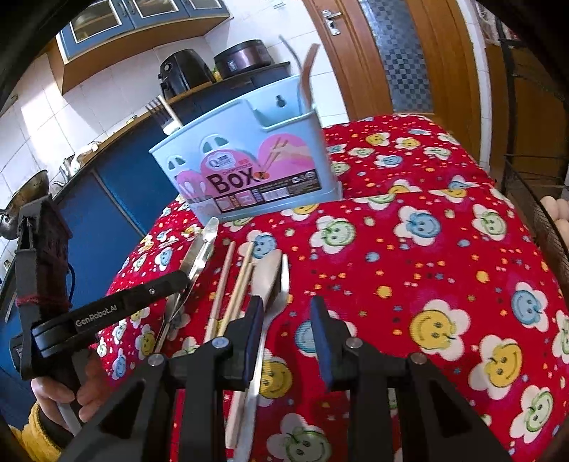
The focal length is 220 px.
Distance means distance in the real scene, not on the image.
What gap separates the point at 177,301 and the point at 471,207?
0.282 m

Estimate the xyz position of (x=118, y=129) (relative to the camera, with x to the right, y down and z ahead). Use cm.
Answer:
(-87.5, -61.8, 76.8)

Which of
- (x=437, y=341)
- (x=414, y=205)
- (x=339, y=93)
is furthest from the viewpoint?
(x=339, y=93)

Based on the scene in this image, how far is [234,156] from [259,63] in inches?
46.52

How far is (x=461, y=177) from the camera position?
179mm

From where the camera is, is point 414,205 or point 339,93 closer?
point 414,205

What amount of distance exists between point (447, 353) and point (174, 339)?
21.6 centimetres

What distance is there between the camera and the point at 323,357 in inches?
3.19

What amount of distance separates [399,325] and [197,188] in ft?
0.785

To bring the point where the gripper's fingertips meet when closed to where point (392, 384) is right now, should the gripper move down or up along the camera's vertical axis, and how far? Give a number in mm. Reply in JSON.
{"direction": "down", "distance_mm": 17}

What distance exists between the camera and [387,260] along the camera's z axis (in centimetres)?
14.8

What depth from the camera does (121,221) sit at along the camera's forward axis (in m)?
0.533

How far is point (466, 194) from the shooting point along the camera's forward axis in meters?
0.147

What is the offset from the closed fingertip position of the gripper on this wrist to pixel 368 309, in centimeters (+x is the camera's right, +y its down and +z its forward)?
(5.3, 0.4, 0.2)

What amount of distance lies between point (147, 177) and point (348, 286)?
2.290 feet

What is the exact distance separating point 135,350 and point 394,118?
525 millimetres

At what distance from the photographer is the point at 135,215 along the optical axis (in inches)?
22.36

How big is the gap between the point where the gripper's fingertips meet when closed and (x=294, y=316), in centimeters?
2.6

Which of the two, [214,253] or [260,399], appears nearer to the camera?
[260,399]

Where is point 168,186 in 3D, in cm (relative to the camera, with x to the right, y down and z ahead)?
(-40.1, -20.7, 64.8)

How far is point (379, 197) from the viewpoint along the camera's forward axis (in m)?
0.183

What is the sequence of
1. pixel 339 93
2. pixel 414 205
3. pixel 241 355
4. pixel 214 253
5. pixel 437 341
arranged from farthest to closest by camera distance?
pixel 339 93, pixel 214 253, pixel 414 205, pixel 437 341, pixel 241 355

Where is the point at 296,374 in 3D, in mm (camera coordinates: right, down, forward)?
(7, 79, 119)

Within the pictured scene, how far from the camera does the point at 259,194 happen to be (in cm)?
22.6

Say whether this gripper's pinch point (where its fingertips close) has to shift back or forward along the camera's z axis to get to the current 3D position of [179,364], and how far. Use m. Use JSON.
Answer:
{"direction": "back", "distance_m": 0.062}

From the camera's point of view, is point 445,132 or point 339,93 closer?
point 445,132

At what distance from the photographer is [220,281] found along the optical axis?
194 mm
